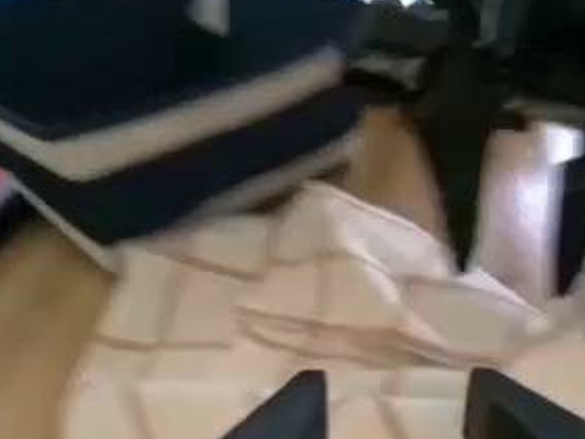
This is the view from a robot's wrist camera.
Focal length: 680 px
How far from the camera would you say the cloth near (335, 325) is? Approx. 16.2 inches.
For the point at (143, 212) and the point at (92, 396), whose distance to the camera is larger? The point at (143, 212).
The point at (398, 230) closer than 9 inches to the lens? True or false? False.
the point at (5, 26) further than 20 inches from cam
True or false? True.
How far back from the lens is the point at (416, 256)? Approx. 17.4 inches.
